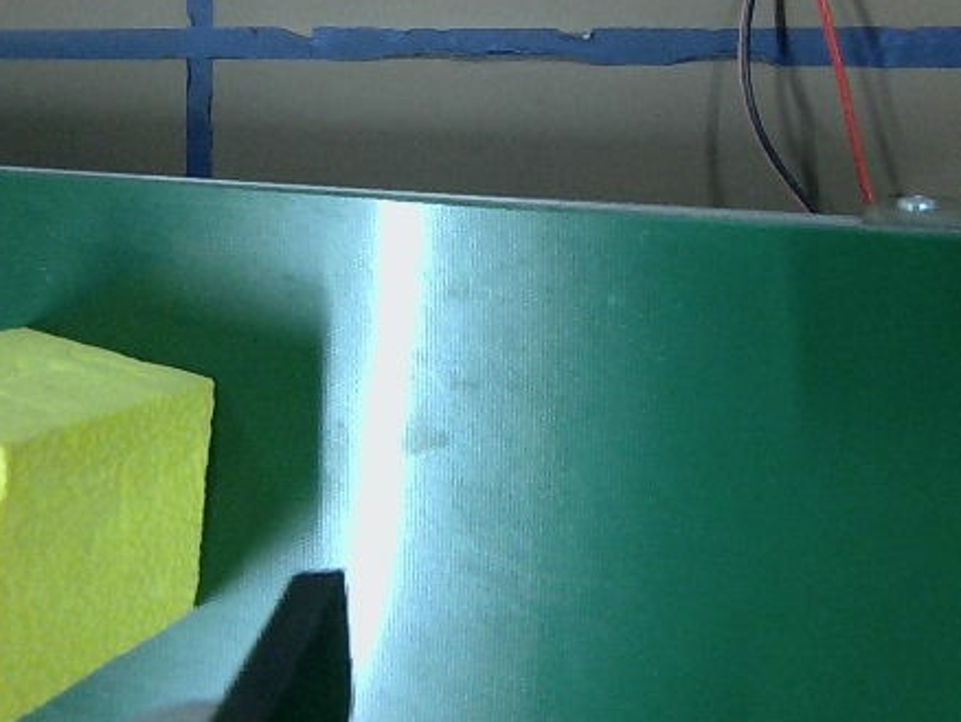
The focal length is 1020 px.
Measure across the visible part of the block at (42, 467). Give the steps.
Actual size ≈ 8.7 cm
Edges: (42, 334), (42, 703)
Size in pixels = 703 - 334 = 369 px
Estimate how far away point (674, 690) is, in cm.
21.2
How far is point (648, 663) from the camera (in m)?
0.21
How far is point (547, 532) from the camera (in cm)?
22.0
